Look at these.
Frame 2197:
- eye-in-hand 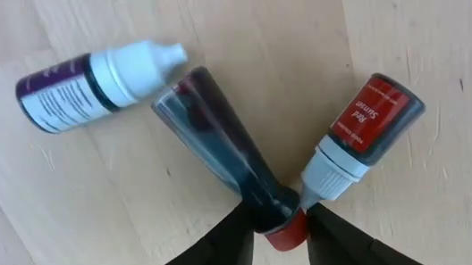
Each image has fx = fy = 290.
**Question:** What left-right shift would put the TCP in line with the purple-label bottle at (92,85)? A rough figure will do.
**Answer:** Roughly 6 cm to the left.

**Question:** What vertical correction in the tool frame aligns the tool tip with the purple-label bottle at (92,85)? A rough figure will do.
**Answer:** 5 cm up in the wrist view.

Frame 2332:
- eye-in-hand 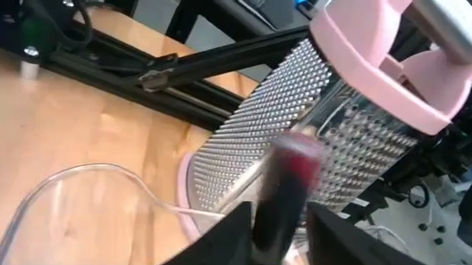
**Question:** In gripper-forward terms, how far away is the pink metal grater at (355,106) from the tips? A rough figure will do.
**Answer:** 8 cm forward.

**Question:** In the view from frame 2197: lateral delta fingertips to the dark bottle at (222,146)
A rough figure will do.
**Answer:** Roughly 2 cm to the left.

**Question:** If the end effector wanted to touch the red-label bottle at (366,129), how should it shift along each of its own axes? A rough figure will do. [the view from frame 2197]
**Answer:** 2 cm to the right, 4 cm up and 1 cm back, relative to the hand.

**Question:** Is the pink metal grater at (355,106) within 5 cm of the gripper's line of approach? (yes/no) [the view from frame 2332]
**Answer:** no

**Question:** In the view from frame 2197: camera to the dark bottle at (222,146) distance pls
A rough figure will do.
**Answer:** Around 9 cm.

